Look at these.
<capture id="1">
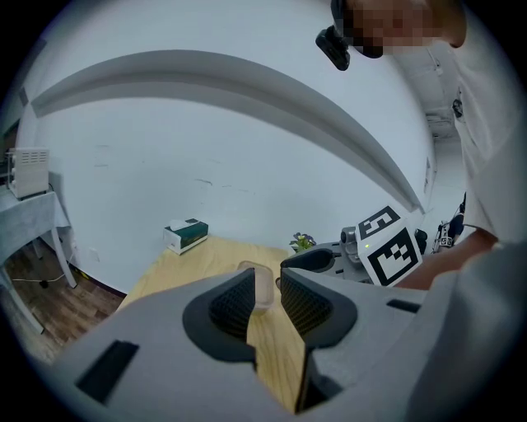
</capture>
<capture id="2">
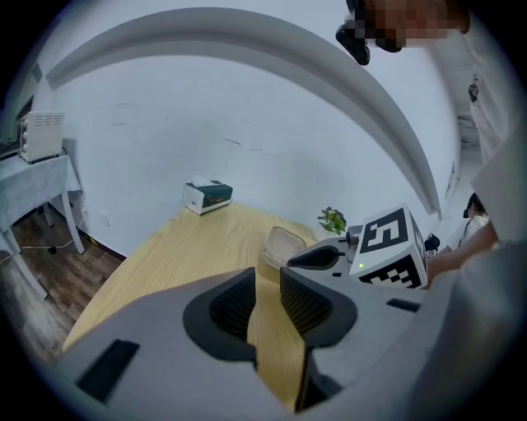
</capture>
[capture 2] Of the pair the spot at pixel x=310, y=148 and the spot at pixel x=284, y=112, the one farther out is the spot at pixel x=310, y=148.
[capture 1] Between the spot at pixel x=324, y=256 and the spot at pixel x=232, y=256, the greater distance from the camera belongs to the spot at pixel x=232, y=256.
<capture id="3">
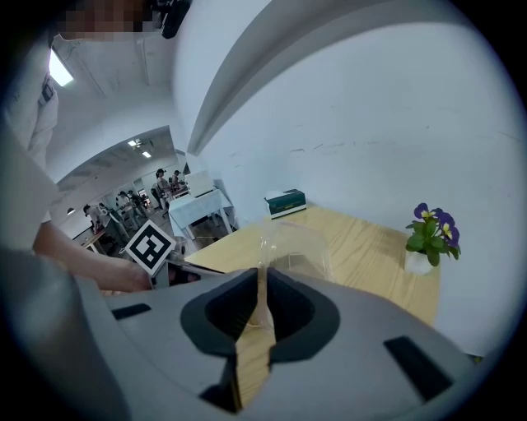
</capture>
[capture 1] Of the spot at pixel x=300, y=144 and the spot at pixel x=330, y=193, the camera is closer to the spot at pixel x=300, y=144.
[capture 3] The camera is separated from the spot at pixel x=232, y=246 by 413 millimetres.
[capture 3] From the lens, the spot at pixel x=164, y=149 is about 3418 millimetres away.
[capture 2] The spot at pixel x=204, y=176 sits 491 millimetres from the camera.
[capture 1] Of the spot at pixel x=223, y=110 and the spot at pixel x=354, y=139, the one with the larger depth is the spot at pixel x=354, y=139.
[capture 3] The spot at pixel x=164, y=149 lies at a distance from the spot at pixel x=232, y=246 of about 4981 millimetres.
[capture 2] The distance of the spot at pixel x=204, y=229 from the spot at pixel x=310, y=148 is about 527 millimetres.
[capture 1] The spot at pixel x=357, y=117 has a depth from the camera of 446 millimetres.
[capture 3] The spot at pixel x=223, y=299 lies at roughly 64 millimetres from the camera.
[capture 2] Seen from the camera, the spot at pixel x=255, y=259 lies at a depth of 279 millimetres.
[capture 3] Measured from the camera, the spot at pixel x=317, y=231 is 380 millimetres away.
